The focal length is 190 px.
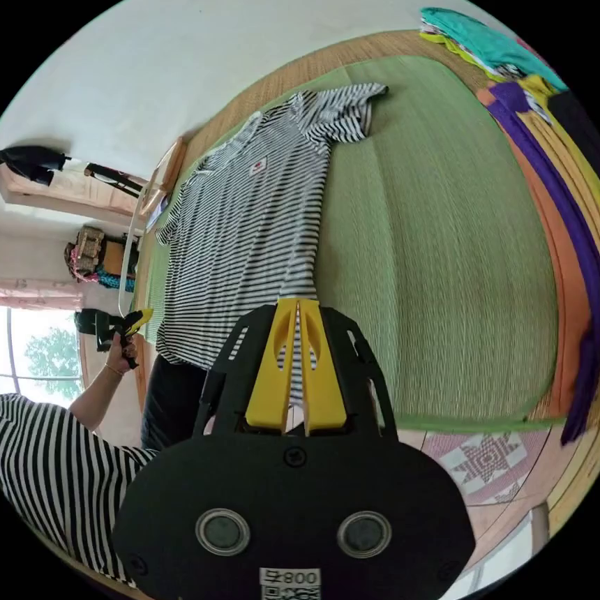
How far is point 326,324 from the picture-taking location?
0.317 feet

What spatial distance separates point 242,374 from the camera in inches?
2.81

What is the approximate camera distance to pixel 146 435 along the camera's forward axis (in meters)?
0.379

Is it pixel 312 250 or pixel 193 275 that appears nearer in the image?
pixel 312 250

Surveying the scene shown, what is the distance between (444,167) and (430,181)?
31mm

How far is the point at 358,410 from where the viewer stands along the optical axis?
61 millimetres

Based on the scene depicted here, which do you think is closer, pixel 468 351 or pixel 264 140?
pixel 468 351

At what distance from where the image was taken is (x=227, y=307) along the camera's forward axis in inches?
14.15

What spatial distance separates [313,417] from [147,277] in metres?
1.011

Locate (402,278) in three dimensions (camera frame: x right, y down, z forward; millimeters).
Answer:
(115, -24, 201)

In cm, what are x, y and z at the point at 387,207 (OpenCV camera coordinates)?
(11.0, -11.6, 21.7)

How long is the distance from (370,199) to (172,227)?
2.195ft

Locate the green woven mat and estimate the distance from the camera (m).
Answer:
[433, 245], 0.186 m

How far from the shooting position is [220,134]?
1.689 feet

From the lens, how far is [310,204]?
10.98 inches

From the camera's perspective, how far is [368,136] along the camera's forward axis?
9.07 inches

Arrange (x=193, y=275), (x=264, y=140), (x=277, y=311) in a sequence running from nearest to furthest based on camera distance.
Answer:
(x=277, y=311)
(x=264, y=140)
(x=193, y=275)

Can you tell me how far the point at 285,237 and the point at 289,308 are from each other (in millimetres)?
223
